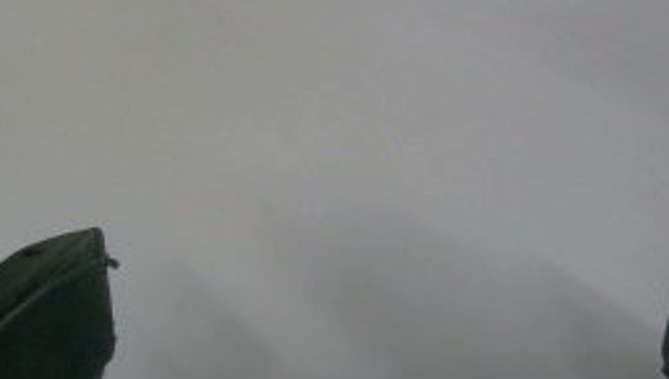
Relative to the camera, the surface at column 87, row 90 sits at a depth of 8.1 inches.
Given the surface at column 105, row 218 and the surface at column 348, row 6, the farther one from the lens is the surface at column 348, row 6.
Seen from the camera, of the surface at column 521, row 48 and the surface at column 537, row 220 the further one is the surface at column 521, row 48.
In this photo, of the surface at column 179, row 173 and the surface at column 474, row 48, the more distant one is the surface at column 474, row 48.
